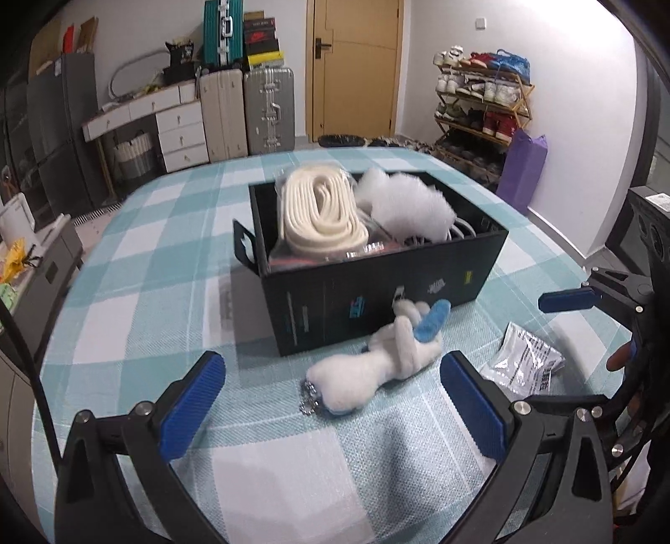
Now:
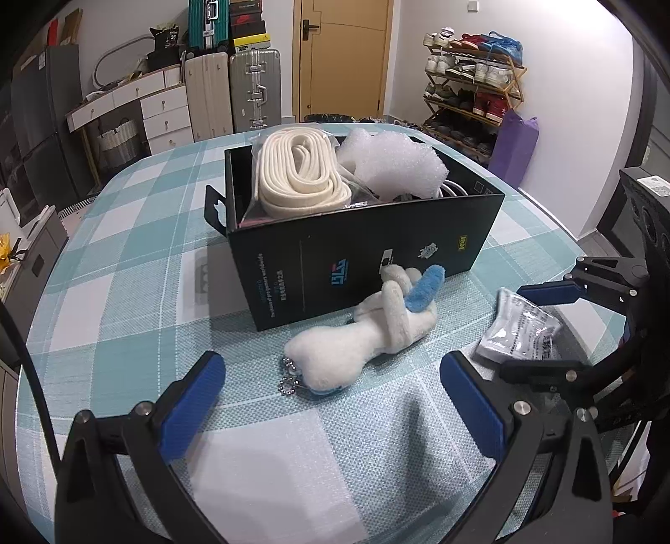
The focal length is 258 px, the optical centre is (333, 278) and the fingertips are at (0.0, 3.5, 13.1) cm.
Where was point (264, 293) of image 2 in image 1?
[289, 325]
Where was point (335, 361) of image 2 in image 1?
[351, 385]
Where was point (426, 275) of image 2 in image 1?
[434, 309]
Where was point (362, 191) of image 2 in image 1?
[377, 232]
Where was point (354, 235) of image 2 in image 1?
[371, 276]
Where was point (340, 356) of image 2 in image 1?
[355, 380]
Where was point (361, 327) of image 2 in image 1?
[374, 356]
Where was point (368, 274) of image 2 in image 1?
[381, 307]
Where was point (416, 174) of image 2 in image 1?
[428, 220]
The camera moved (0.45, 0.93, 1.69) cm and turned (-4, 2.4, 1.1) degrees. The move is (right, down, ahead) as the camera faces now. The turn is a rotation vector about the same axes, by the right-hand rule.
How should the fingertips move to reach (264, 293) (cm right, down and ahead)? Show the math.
In image 1: (289, 325)
Lens distortion: too large to triangulate
Depth by eye ≈ 12.7 cm
Right of the camera = (x − centre x) × depth ÷ focal length = (264 − 333) × 12.7 ÷ 258 = -3.4 cm
Down from the camera = (y − centre y) × depth ÷ focal length = (293 − 278) × 12.7 ÷ 258 = 0.7 cm
Offset = (right, down, depth) − fingertips = (-3.4, 0.7, 12.7) − (0.0, 3.5, 13.1) = (-3.4, -2.8, -0.4) cm
Is that point where the fingertips would close? no
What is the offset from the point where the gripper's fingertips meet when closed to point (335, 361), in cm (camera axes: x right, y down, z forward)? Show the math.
In image 1: (351, 385)
Lens distortion: small
Corrected for the turn = (351, 385) rotated by (4, -2.4, -1.1) degrees = (342, 364)
Disparity in x = 342 − 335 = 7 px, too small to triangulate
Depth by eye ≈ 11.6 cm
Right of the camera ≈ 0.1 cm
Down from the camera ≈ 3.9 cm
Offset = (right, down, depth) − fingertips = (0.1, 3.9, 11.6) − (0.0, 3.5, 13.1) = (0.1, 0.4, -1.5) cm
Is that point where the fingertips would close? yes
